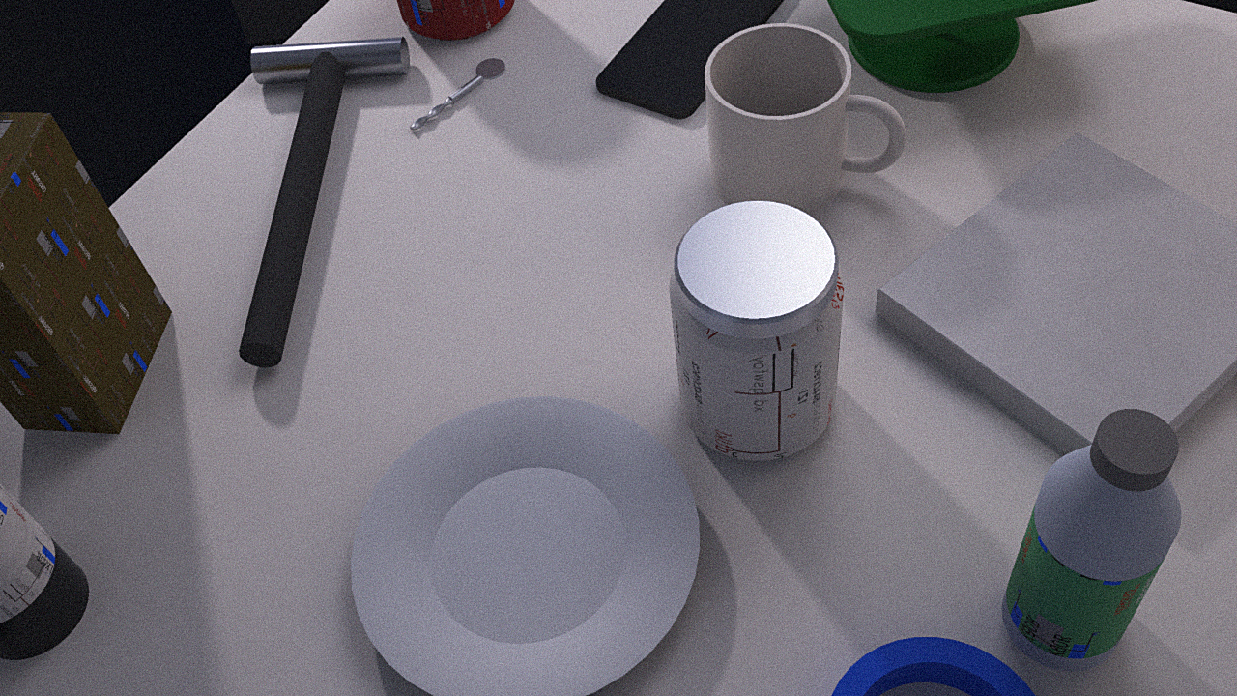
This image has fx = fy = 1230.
Give me the depth of the jar @ x=757, y=329. 22.8 inches
Please verify whether the lens is less than 20 inches from the point at x=578, y=294. Return a boolean. false
What depth would a depth sensor at the camera report for the coin @ x=491, y=69? 35.0 inches
I'm checking: the point at x=469, y=449 further than 10 inches from the camera? Return a boolean. true
Determine whether the plate @ x=525, y=551 is positioned at a distance of less than 50 inches from the camera. Return a boolean. true
